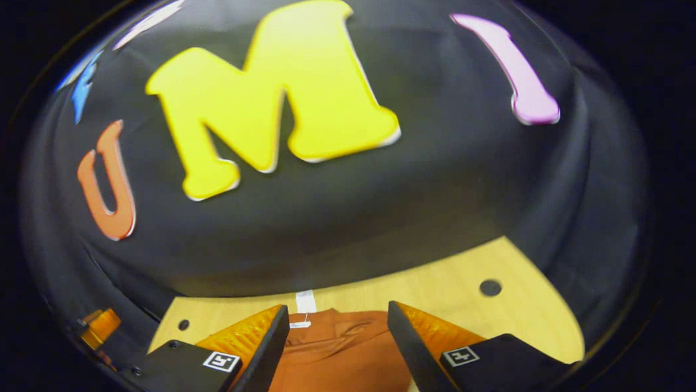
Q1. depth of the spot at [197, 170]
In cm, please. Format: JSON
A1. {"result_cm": 28.1}

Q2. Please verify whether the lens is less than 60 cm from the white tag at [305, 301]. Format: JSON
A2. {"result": true}

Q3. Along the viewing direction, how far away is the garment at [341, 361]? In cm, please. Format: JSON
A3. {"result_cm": 27.1}

